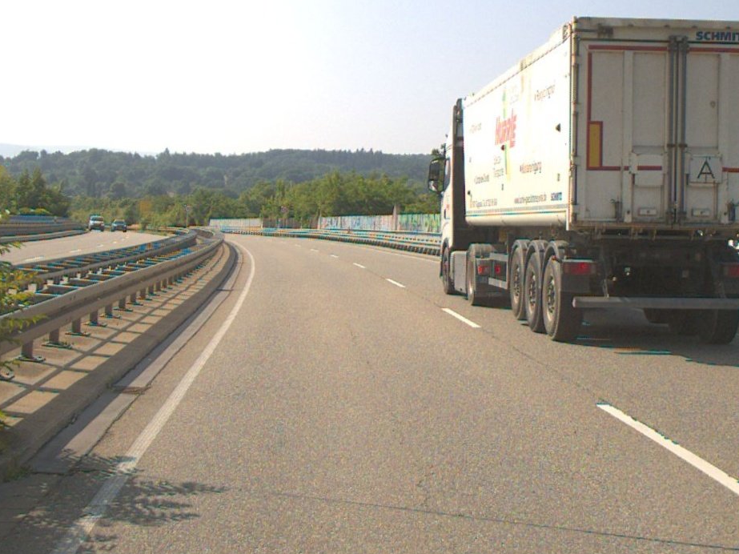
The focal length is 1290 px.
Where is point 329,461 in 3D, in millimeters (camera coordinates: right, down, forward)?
(-252, 1107, 8217)

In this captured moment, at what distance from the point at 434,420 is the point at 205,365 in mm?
4096

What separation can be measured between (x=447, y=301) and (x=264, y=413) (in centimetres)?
1454

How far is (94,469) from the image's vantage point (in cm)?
791

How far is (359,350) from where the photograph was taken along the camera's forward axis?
1520 centimetres

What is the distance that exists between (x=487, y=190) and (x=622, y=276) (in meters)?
7.46

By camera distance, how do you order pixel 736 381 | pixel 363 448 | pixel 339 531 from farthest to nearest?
pixel 736 381, pixel 363 448, pixel 339 531

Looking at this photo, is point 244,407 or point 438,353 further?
point 438,353

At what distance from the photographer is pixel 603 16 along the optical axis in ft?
47.5

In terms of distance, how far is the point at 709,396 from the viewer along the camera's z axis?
11.6m

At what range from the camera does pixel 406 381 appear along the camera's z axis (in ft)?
40.7

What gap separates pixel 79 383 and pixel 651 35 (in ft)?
24.7

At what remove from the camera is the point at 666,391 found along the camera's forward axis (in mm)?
11953

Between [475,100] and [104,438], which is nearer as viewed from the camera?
[104,438]

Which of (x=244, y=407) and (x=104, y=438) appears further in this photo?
(x=244, y=407)

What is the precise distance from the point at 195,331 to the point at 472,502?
35.6ft

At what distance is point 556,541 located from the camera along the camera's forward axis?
635 cm

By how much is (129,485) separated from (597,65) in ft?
28.7

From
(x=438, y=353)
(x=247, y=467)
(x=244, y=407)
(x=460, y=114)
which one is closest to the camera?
(x=247, y=467)

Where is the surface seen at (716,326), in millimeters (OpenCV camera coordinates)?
(4556, 615, 17109)

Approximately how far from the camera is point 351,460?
8367 mm

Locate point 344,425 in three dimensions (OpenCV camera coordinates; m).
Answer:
(-0.19, 1.07, 9.87)

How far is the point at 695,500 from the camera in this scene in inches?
286
